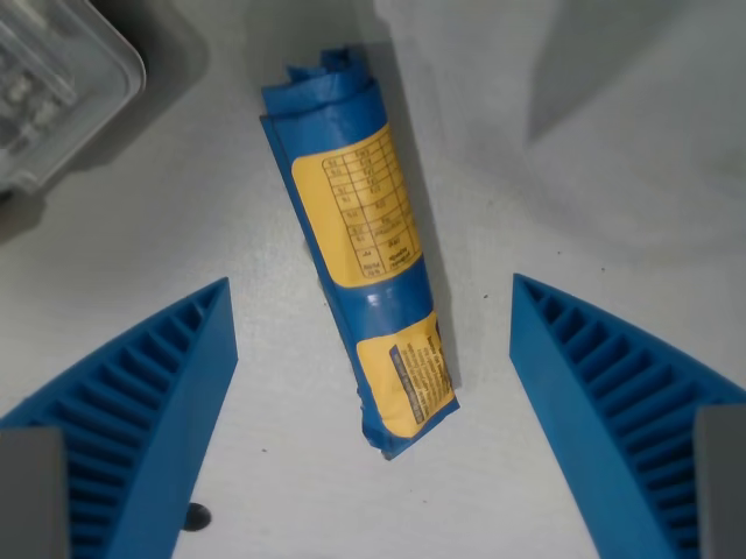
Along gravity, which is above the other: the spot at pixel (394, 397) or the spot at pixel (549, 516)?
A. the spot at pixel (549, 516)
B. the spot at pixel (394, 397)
B. the spot at pixel (394, 397)
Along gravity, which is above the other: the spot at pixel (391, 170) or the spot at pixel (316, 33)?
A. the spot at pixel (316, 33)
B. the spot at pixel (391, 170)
B. the spot at pixel (391, 170)
